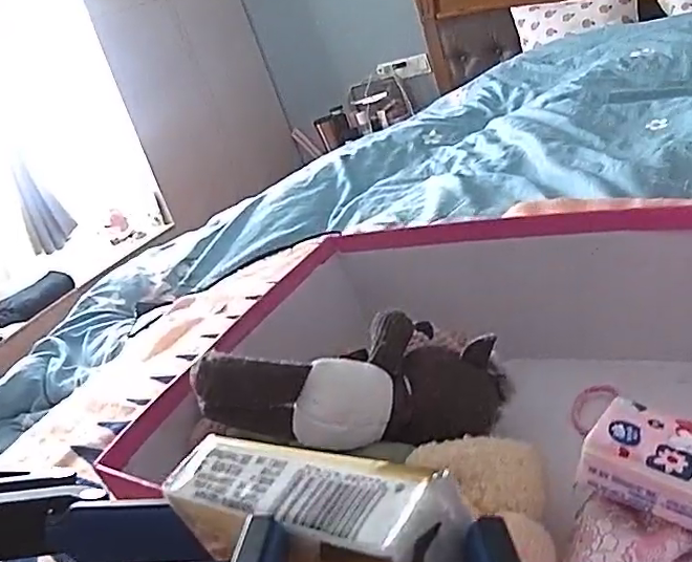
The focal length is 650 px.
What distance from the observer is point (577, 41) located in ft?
5.736

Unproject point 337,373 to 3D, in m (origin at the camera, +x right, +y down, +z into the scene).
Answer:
(-0.004, 0.044, 0.305)

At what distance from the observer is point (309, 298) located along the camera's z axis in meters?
0.445

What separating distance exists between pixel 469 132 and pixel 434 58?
3.016ft

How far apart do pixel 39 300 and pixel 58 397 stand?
140.5 cm

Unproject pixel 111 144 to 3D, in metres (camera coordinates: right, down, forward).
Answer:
(-1.006, -0.612, 2.629)

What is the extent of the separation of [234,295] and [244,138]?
7.610 feet

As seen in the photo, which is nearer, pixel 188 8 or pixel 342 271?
pixel 342 271

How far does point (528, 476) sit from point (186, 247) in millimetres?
1219

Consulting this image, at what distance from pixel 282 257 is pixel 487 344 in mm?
551

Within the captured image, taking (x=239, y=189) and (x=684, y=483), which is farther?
(x=239, y=189)

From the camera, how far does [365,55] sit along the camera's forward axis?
2.693 metres

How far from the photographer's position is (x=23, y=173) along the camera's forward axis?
2.413 m

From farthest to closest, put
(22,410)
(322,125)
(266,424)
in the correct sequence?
1. (322,125)
2. (22,410)
3. (266,424)

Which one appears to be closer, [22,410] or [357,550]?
[357,550]

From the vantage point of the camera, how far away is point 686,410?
32.1 centimetres

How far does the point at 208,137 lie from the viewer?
9.191ft

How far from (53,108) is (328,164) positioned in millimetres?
1562

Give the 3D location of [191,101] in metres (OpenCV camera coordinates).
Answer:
(-0.681, -0.808, 2.736)

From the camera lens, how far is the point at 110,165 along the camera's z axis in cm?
265.2

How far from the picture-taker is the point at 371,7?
2.552 metres

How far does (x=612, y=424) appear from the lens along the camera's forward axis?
0.253m

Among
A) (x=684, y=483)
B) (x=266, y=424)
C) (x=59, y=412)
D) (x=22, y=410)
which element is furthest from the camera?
(x=22, y=410)
